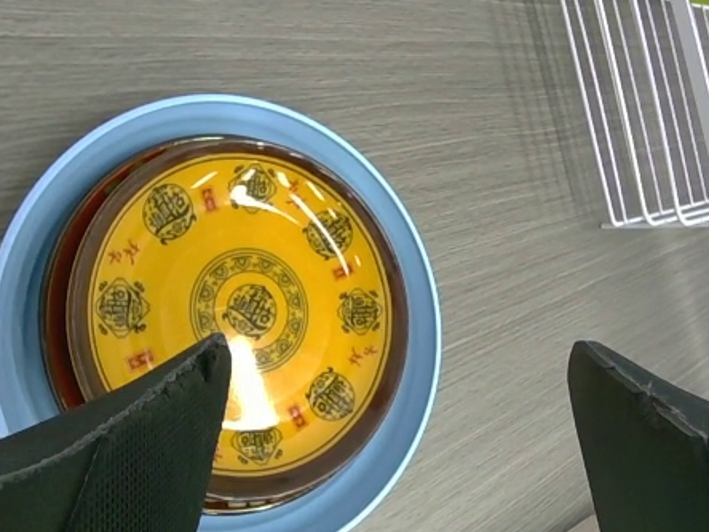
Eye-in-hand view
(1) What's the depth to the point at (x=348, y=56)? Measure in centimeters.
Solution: The point at (x=348, y=56) lies at roughly 35.3 cm from the camera.
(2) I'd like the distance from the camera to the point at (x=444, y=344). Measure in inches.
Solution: Seen from the camera, the point at (x=444, y=344) lies at a depth of 14.1 in.
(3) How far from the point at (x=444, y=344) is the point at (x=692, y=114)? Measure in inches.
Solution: Between the point at (x=692, y=114) and the point at (x=444, y=344), the distance is 16.1 in.
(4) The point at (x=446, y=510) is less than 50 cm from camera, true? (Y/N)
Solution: Y
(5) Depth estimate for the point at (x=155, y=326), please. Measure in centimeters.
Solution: Relative to the camera, the point at (x=155, y=326) sits at a depth of 25.4 cm.
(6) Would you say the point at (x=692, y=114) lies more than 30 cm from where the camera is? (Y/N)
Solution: Y
